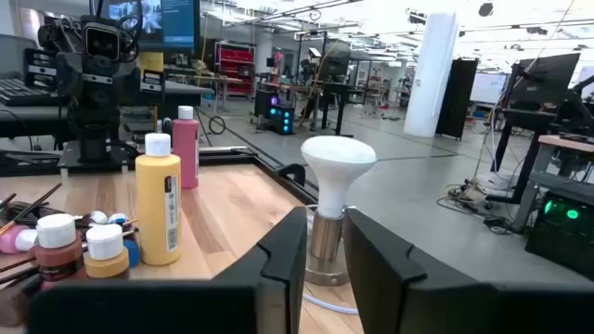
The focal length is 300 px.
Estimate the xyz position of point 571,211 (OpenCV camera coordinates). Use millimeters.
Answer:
(2012, 322, 2187)

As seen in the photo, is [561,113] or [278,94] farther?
[278,94]

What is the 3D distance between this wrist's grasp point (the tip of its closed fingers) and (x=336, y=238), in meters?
0.30

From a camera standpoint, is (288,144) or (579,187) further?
(288,144)

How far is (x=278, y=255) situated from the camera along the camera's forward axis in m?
0.07

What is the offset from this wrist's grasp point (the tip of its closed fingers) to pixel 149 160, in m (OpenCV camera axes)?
(-0.177, -0.028, 0.231)

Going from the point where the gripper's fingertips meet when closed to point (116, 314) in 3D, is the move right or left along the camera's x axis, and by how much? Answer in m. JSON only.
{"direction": "left", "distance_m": 0.031}

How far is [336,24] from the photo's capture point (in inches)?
231.91

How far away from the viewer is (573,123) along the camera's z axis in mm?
2680

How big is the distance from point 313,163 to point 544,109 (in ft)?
10.86

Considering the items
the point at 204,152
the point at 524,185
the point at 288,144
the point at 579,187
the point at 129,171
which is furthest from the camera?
the point at 288,144

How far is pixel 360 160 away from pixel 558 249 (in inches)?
107.96

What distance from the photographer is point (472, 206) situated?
10.167ft

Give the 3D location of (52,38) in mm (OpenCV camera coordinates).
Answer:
(-537, -285, 656)

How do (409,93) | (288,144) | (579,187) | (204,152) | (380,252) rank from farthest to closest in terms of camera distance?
(409,93), (288,144), (579,187), (204,152), (380,252)

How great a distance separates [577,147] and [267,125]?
175.18 inches

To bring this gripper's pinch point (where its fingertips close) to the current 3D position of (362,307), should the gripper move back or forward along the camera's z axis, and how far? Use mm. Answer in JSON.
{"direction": "back", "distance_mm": 25}

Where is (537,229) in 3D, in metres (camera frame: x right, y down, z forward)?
(1.900, 0.485, 2.349)

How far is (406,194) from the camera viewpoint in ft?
10.74

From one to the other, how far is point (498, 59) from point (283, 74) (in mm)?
4060

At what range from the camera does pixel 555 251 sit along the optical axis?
224.9 centimetres

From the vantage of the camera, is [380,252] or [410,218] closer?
[380,252]

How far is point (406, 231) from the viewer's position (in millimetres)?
2449

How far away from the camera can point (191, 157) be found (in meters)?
0.60

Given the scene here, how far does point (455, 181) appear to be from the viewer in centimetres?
391.7

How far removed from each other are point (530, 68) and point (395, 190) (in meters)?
1.75

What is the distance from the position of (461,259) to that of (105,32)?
2.40 metres
